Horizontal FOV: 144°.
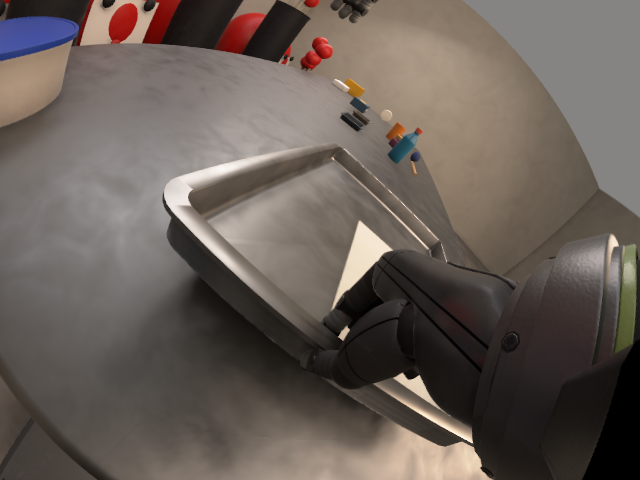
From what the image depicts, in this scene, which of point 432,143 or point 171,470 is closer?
point 171,470

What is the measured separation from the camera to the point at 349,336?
8.6 centimetres

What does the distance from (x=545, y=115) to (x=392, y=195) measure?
5072 mm

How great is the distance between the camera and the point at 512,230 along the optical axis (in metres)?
4.18

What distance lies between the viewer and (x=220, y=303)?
182 millimetres

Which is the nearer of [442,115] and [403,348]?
[403,348]

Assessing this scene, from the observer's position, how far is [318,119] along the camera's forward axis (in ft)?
2.27

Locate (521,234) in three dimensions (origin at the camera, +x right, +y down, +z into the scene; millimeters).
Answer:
(4195, -115, 4145)

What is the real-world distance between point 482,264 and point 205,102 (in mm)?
5697

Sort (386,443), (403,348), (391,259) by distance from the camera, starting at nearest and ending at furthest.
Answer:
(403,348), (391,259), (386,443)

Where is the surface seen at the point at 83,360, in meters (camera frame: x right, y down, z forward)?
(-0.140, 0.071, 0.092)

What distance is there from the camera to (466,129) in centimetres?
361.4

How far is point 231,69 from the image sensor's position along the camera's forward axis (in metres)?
0.57

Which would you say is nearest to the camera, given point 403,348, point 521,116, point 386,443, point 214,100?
point 403,348

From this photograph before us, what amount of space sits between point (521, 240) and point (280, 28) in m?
5.58

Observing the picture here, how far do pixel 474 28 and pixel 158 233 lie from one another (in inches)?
199.40

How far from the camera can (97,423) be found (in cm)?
7.5

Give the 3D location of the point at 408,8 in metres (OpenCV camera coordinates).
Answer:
(1.469, -3.843, 2.800)

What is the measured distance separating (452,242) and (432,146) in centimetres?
393.3

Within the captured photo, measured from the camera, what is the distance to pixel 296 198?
0.948ft

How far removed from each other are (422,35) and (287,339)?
4790 mm

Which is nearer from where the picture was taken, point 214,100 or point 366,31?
point 214,100

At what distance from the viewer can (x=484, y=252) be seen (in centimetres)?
461.4
